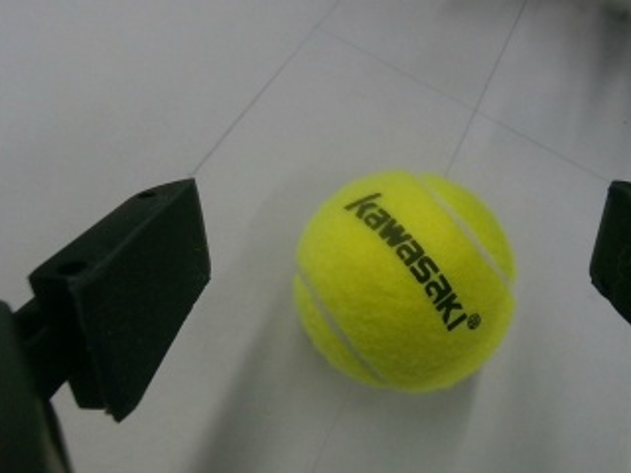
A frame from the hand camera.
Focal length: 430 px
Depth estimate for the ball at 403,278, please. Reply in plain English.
Maybe 10.1 cm.
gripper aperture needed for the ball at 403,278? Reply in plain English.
5.9 cm, roughly.
